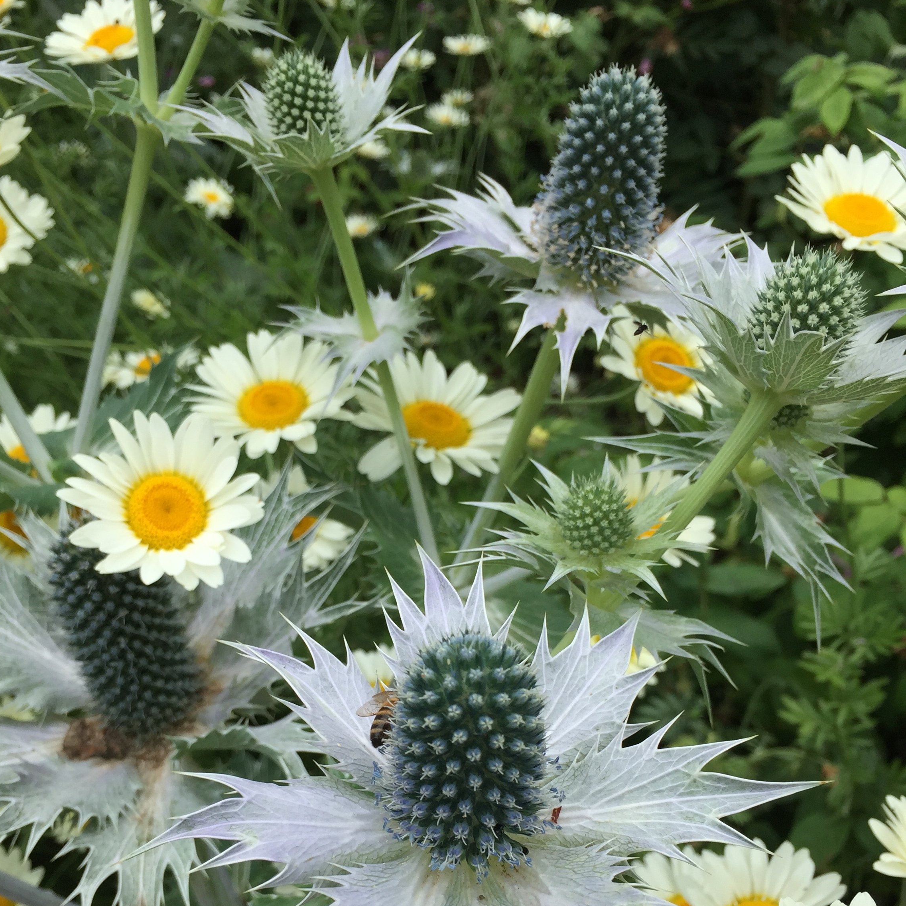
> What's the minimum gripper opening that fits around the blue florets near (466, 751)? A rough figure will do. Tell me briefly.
1 inch
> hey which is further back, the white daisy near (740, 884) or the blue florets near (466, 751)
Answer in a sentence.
The white daisy is deeper.
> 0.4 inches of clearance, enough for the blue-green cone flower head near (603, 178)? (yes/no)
no
